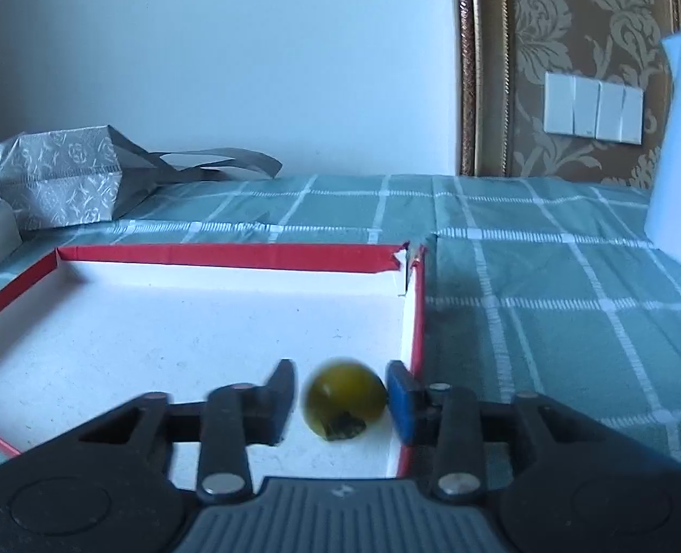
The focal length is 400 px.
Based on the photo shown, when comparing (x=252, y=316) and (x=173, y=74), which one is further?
(x=173, y=74)

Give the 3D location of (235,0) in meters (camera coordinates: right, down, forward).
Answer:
(-0.179, -0.468, 0.549)

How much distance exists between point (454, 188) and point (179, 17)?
56.7cm

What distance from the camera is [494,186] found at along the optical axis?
0.462 meters

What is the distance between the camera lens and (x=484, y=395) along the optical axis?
0.618 ft

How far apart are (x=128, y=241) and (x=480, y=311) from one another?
1.115 feet

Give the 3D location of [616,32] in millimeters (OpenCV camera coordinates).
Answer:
(411, -361, 409)

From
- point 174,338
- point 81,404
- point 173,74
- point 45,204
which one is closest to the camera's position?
point 81,404

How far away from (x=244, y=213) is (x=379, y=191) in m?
0.156

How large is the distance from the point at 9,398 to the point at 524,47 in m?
0.676

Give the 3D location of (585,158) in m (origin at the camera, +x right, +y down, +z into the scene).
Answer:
(0.376, -0.179, 0.517)

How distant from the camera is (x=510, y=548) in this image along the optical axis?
43mm

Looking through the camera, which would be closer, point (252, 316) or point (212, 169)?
point (252, 316)

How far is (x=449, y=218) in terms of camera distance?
1.231ft

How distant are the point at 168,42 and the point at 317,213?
50.4cm

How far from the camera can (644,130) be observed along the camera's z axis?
470mm

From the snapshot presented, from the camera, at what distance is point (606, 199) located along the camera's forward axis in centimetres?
40.7

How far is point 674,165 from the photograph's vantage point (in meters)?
0.276

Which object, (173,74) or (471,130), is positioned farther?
(173,74)

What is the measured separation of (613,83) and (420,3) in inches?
12.73

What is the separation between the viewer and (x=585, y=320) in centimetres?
23.0

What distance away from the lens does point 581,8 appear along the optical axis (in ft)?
1.329

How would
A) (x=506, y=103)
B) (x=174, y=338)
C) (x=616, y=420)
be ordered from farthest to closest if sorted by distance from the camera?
1. (x=506, y=103)
2. (x=174, y=338)
3. (x=616, y=420)
